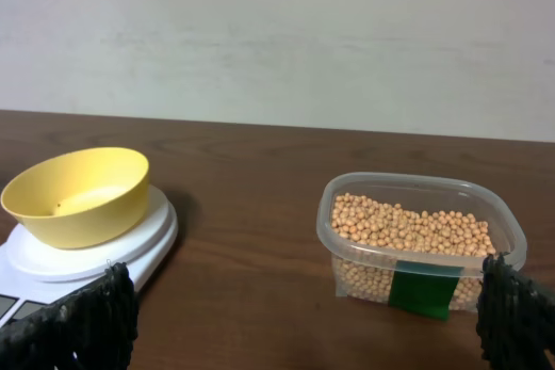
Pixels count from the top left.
Q: Want to know: the scale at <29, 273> or the bowl at <76, 198>, nearer the gripper tips?
A: scale
